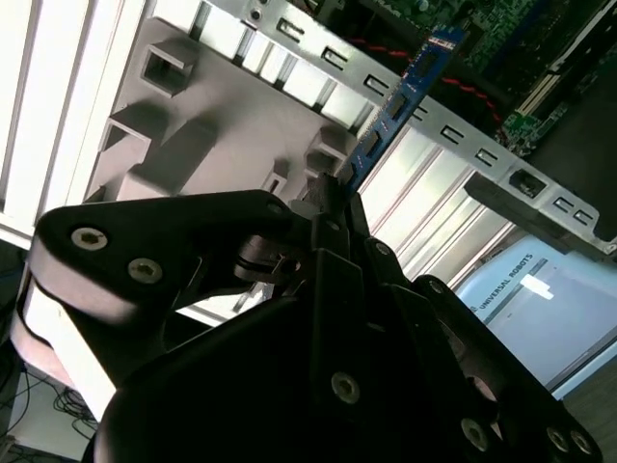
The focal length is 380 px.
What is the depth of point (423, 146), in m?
0.359
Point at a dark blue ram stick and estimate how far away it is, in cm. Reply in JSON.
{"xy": [440, 47], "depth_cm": 12.9}
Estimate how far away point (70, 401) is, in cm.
168.1
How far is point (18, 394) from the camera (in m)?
1.661
